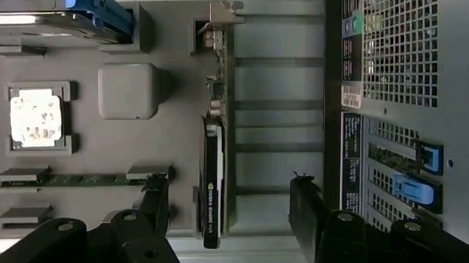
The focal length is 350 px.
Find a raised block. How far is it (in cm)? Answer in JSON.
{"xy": [128, 90], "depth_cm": 17.6}
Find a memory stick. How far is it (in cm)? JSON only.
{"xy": [77, 178], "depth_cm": 30.4}
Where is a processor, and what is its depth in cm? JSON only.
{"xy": [35, 115], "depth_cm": 29.7}
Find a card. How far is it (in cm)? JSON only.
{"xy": [213, 165], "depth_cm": 24.2}
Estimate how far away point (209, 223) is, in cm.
24.7
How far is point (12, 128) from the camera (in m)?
0.297
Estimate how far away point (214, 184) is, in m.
0.243
